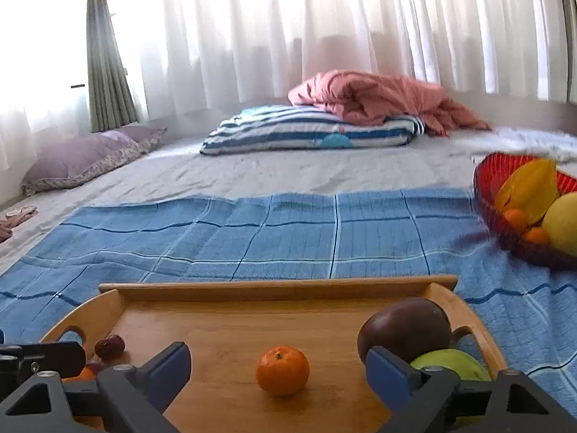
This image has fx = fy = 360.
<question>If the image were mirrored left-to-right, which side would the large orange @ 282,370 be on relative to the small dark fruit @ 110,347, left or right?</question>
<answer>left</answer>
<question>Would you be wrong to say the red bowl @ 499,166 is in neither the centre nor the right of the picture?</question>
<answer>yes</answer>
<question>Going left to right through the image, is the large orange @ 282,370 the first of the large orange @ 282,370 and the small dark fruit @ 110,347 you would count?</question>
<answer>no</answer>
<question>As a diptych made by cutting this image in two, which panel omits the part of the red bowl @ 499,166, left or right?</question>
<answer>left</answer>
